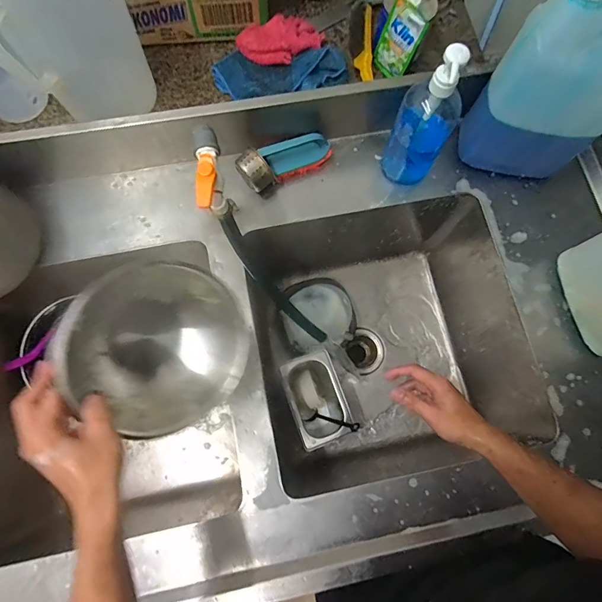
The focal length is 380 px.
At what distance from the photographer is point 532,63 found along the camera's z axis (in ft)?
1.741

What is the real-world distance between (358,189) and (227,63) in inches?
13.51

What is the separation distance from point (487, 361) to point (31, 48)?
95.2 cm

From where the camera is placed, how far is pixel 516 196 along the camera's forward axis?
2.407 ft

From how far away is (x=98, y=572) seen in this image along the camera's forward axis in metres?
0.332

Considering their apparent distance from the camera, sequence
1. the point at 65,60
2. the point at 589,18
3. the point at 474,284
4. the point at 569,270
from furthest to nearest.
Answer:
the point at 474,284 → the point at 569,270 → the point at 65,60 → the point at 589,18

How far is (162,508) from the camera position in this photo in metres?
0.734

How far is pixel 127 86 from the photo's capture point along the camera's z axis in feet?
2.256

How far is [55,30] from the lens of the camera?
0.540 meters

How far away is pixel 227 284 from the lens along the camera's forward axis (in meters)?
0.670

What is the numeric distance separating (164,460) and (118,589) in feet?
1.917

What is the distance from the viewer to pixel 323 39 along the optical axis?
786 millimetres

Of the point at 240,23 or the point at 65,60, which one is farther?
the point at 240,23

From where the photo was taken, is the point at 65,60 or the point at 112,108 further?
the point at 112,108

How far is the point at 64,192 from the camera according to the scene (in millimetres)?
705

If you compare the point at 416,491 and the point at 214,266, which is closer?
the point at 416,491

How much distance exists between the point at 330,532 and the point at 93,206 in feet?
2.277

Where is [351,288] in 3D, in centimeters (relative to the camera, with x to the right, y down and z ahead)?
(12.8, -3.3, 98.7)

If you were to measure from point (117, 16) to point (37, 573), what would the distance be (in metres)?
0.847

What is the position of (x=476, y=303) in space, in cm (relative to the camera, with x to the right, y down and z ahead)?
(37.6, 0.6, 82.2)

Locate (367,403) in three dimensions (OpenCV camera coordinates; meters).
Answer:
(0.159, 0.245, 0.923)

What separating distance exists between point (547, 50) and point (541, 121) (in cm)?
11.5

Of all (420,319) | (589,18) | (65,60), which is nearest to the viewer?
(589,18)
